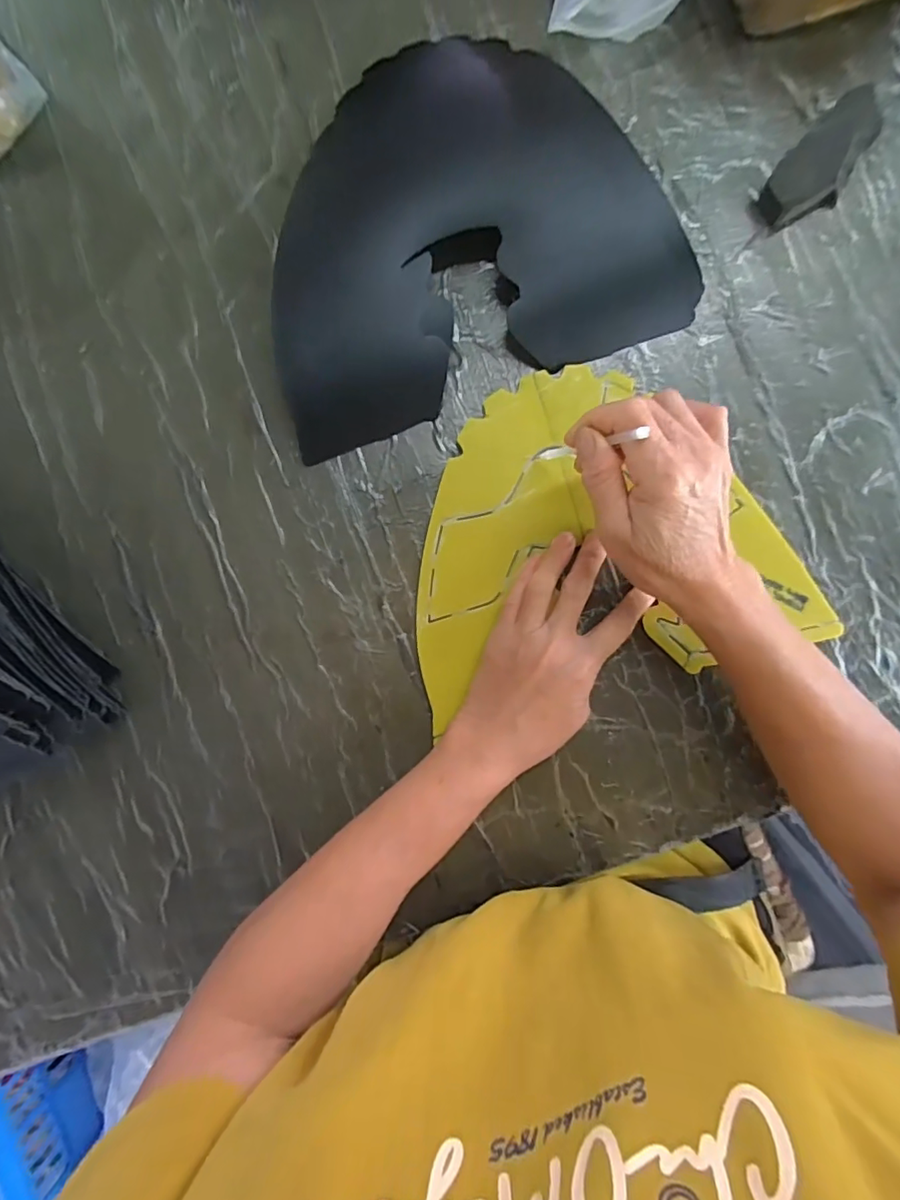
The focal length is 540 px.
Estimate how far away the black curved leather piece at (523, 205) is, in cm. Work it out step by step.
Opposite edges: (275, 359), (675, 210)
True size ≈ 27.9 cm
Size in pixels = √((675 - 275)² + (359 - 210)²) = 427 px
Distance from the camera = focal length × true size / size in pixels = 540 × 27.9 / 427 = 35.3 cm
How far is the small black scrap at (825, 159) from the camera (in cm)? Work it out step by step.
Opposite edges: (878, 105), (764, 226)
True size ≈ 10.5 cm
Size in pixels = √((878 - 764)² + (226 - 105)²) = 166 px
Distance from the camera = focal length × true size / size in pixels = 540 × 10.5 / 166 = 34.2 cm
